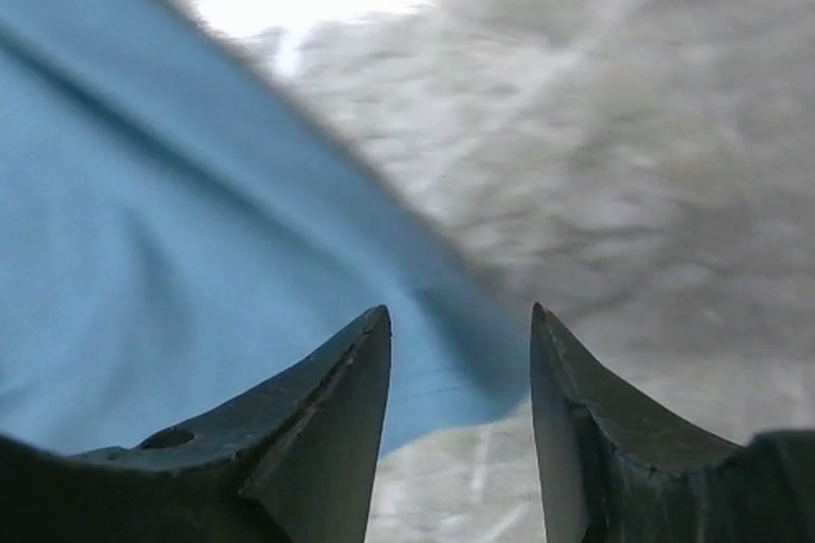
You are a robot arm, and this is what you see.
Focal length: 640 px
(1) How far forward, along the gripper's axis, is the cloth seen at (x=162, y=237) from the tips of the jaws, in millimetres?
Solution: 40 mm
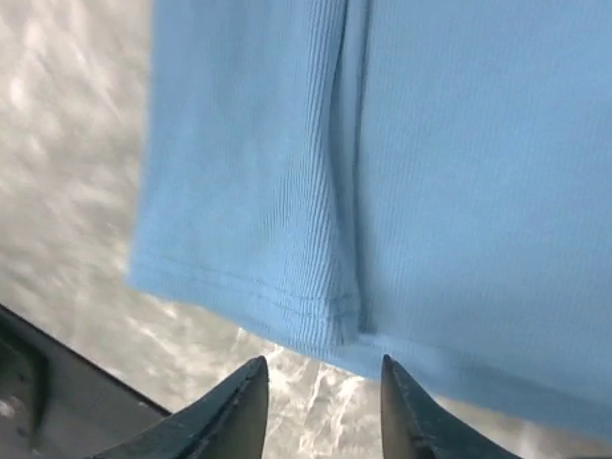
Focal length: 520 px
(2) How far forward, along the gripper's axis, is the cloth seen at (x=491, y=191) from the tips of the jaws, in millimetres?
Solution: 51 mm
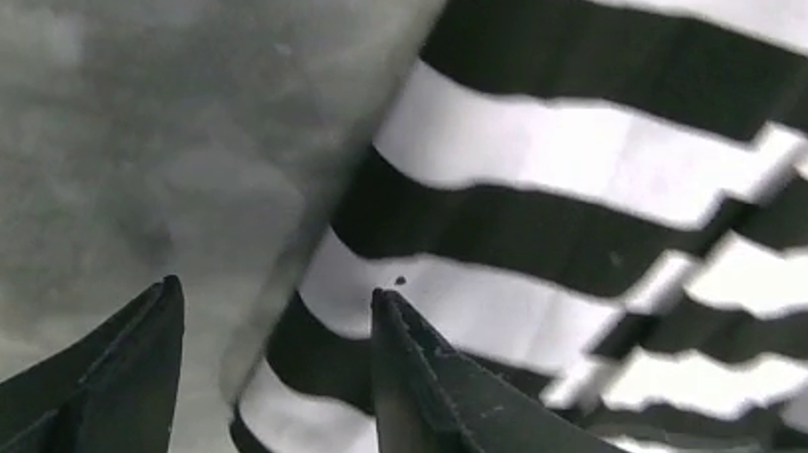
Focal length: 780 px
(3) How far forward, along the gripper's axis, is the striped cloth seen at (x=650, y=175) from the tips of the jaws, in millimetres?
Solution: 19 mm
